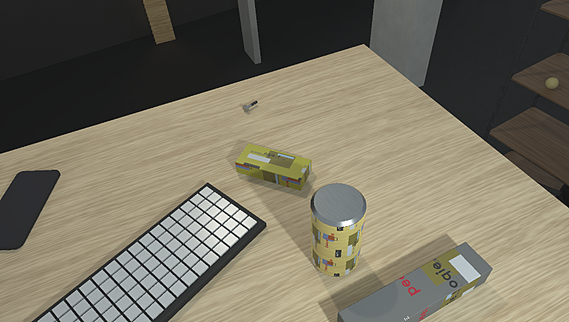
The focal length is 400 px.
In this picture, how far from the camera is the phone at (24, 205)?
A) 21.6 cm
B) 37.4 cm
C) 64.8 cm
D) 12.4 cm
Answer:
C) 64.8 cm
Which is nearer in depth, the box at (274, 166) or the keyboard at (163, 263)?
A) the keyboard
B) the box
Answer:
A) the keyboard
Tell which is farther away: the can at (337, 228) or the surface at (23, 186).
A) the can at (337, 228)
B) the surface at (23, 186)
Answer:
B) the surface at (23, 186)
For this photo, is the surface at (29, 208) or the surface at (96, 305) closer to the camera?
A) the surface at (29, 208)
B) the surface at (96, 305)
Answer:
B) the surface at (96, 305)
